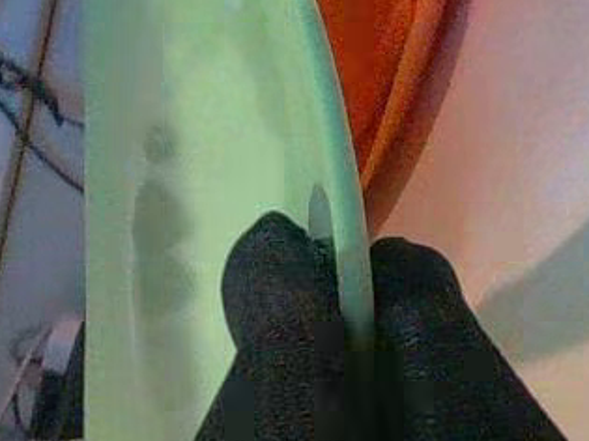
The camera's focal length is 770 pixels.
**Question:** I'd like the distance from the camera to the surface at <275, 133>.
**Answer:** Maybe 14.8 cm.

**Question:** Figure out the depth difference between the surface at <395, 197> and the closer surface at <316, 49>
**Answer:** I'd say 18.6 cm.

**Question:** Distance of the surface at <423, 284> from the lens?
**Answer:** 8.1 cm, roughly.

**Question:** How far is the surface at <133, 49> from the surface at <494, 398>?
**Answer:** The distance is about 16.5 cm.

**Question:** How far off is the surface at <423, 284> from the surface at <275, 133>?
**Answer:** About 7.4 cm, straight-line.

